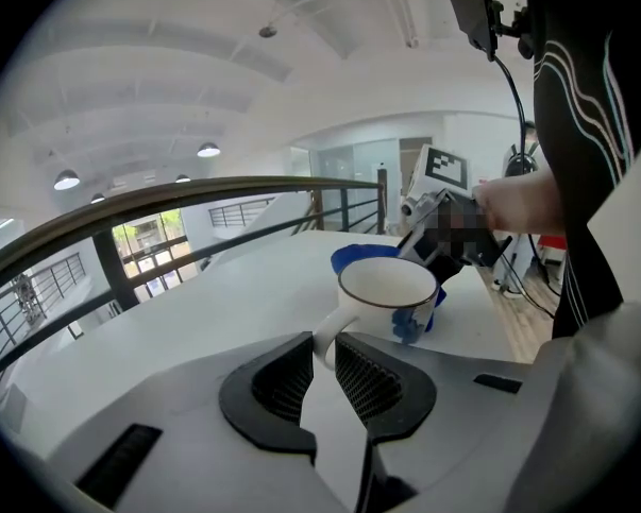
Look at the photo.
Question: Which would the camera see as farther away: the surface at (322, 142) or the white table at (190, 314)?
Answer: the surface at (322, 142)

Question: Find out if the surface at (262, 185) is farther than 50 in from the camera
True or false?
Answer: false

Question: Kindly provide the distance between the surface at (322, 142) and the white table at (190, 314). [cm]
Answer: 511.8 cm

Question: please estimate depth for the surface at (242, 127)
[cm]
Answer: 357.7 cm

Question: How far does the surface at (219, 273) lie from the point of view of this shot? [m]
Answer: 0.402 m

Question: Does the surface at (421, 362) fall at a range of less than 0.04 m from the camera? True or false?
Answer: false

